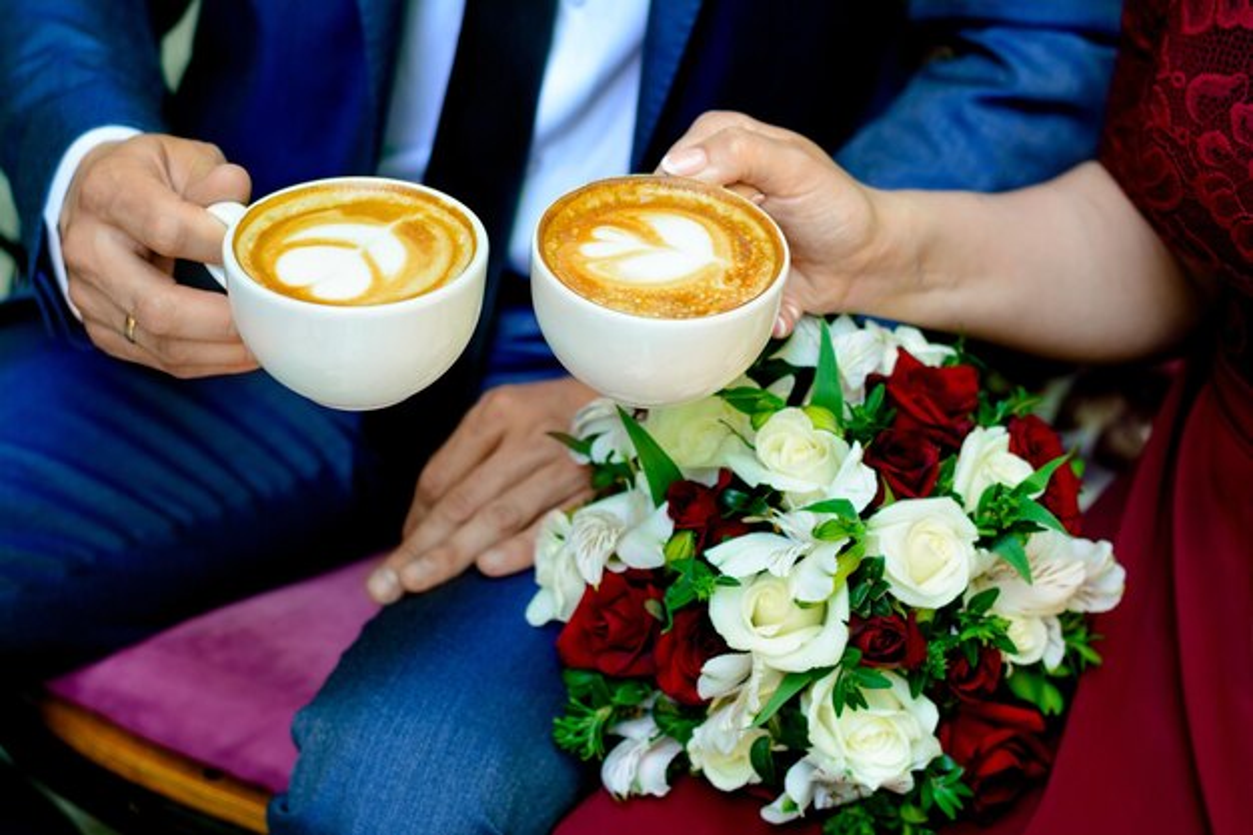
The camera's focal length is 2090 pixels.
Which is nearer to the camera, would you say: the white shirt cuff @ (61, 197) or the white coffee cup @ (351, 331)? the white coffee cup
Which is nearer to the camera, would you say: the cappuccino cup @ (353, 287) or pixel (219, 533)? the cappuccino cup @ (353, 287)
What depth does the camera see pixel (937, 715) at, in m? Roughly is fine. 0.82 metres
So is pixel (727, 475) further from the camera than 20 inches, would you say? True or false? true
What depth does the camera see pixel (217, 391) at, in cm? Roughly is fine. 108 centimetres
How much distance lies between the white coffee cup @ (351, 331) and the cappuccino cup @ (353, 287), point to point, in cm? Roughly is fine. 3 centimetres
